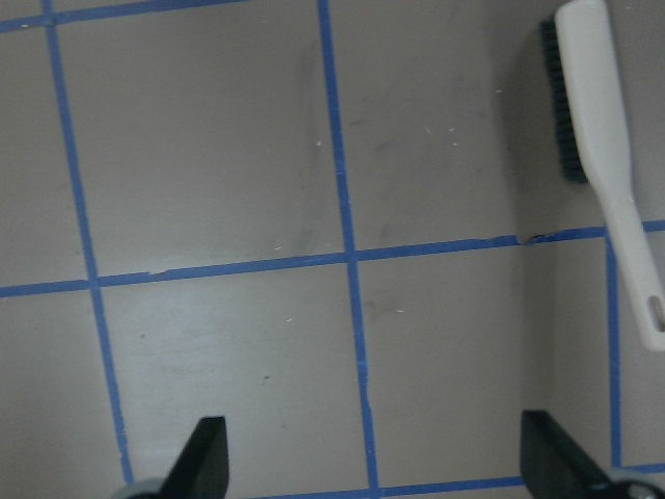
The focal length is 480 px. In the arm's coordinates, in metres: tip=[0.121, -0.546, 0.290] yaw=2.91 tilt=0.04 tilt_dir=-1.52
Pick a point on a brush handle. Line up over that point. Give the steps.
Brush handle: pixel (640, 280)
Spot straight below the gripper: (353, 291)
Gap right in the picture ≈ 0.217 m
Gap up in the picture ≈ 0.017 m
Picture right, in the arm's axes = (cos(yaw), sin(yaw)) = (cos(2.91), sin(2.91)) = (-0.973, 0.230)
Picture up, in the arm's axes = (-sin(yaw), cos(yaw)) = (-0.230, -0.973)
Move = gap right · picture right + gap up · picture up = 0.217 · (-0.973, 0.230) + 0.017 · (-0.230, -0.973) = (-0.215, 0.033) m
New position = tip + move = (0.121, -0.546) + (-0.215, 0.033) = (-0.094, -0.513) m
Distance to move = √((-0.215)² + 0.033²) = 0.218 m
Lined up before the move (within 0.02 m)? 0.218 ≥ 0.02, so no
